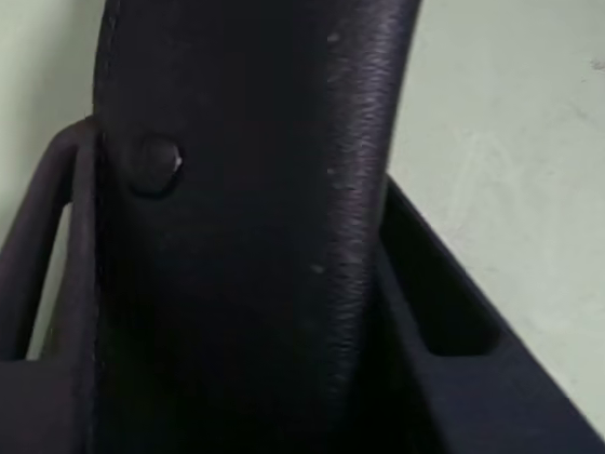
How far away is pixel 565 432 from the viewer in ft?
0.256

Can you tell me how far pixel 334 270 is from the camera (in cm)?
8.5

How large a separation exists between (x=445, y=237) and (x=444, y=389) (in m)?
0.084

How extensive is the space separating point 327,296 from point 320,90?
0.079ft

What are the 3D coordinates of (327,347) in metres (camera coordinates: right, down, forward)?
(0.003, 0.014, 0.086)

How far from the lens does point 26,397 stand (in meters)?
0.070

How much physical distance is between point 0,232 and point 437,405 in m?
0.096

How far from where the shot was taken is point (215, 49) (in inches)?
3.33

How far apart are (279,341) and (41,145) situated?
3.21 inches

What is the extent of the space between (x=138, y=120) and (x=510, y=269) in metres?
0.101

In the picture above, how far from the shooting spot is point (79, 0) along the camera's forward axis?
0.149 metres

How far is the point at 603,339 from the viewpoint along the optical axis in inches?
6.55

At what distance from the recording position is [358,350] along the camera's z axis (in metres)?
0.088

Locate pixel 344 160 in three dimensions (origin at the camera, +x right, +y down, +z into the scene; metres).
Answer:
(0.004, -0.008, 0.083)

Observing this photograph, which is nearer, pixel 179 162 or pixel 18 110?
pixel 179 162

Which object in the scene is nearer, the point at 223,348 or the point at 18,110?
the point at 223,348

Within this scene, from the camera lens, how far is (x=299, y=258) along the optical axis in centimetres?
8.5

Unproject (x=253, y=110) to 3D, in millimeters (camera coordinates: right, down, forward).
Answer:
(-6, -14, 84)

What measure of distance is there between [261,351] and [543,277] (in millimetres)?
96

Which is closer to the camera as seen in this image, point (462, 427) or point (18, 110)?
point (462, 427)

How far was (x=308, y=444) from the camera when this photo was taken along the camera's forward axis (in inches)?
3.47
